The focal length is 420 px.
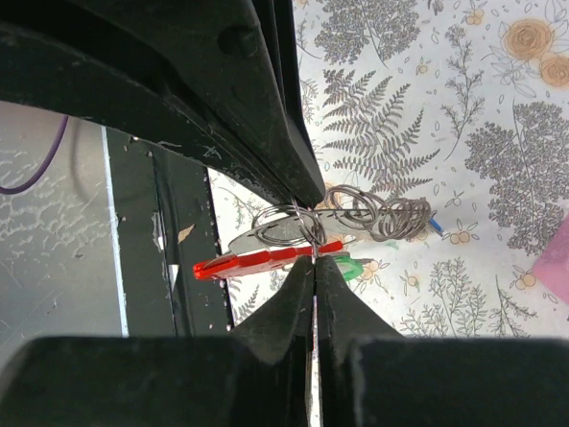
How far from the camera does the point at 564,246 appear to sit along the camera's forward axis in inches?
11.87

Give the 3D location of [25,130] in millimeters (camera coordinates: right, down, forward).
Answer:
(-340, -109, 572)

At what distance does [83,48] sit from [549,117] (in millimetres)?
375

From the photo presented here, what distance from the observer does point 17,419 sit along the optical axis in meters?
0.03

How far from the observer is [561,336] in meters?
0.31

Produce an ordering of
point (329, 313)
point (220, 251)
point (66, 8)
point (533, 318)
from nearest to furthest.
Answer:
point (66, 8) < point (329, 313) < point (533, 318) < point (220, 251)

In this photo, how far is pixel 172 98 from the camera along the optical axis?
0.299 feet

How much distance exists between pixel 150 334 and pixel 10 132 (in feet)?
1.13

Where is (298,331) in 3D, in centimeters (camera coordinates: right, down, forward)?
(0.3, 2.3, 8.2)

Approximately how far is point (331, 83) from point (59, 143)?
34.6 centimetres

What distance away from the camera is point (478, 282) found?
33.7 centimetres

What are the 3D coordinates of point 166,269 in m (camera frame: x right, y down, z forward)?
(-0.124, 0.059, 0.452)

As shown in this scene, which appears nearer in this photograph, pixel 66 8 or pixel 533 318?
pixel 66 8

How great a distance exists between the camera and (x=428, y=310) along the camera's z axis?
348mm

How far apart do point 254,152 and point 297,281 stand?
3.8 cm

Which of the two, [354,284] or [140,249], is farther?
[140,249]

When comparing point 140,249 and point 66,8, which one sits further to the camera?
point 140,249

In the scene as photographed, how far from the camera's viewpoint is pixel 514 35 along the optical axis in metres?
0.36

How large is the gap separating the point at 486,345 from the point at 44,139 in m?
0.62

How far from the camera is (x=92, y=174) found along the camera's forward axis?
51.5cm

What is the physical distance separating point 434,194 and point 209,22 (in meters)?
0.33

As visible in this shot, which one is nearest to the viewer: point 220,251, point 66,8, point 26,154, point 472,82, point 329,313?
point 66,8

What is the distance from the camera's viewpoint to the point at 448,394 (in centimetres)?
3.0
